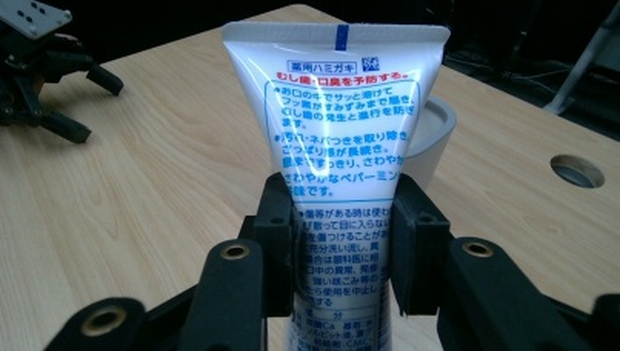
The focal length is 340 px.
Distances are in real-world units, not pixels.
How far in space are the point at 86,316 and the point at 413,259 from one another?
0.203 ft

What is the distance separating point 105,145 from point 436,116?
1.116 ft

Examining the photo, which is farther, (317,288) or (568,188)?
(568,188)

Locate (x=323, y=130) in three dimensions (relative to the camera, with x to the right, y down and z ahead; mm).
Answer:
(3, -11, 82)

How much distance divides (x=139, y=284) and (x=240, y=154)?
15.7 centimetres

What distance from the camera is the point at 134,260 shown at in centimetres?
27.1

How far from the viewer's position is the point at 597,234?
29.4 cm

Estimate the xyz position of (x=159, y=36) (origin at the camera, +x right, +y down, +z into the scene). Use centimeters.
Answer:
(-31.8, -29.4, 69.8)

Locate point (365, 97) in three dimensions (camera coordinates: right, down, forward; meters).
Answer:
(0.014, -0.019, 0.082)

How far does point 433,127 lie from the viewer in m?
0.238

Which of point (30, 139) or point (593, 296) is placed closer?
point (593, 296)

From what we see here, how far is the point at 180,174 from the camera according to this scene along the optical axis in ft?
1.105

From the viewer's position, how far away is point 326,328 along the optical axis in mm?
87

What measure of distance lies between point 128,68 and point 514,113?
0.530m

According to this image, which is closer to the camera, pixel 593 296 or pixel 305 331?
pixel 305 331

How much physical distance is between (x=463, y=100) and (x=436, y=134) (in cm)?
25.7

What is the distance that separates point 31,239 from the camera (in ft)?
0.933

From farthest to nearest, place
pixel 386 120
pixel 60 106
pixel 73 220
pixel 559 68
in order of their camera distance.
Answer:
pixel 559 68, pixel 60 106, pixel 73 220, pixel 386 120

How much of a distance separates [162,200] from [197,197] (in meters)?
0.033

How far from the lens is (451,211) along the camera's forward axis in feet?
1.015

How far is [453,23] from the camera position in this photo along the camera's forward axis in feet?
5.890

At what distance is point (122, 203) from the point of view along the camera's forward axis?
0.311m

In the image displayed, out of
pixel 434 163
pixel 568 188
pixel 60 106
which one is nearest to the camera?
pixel 434 163
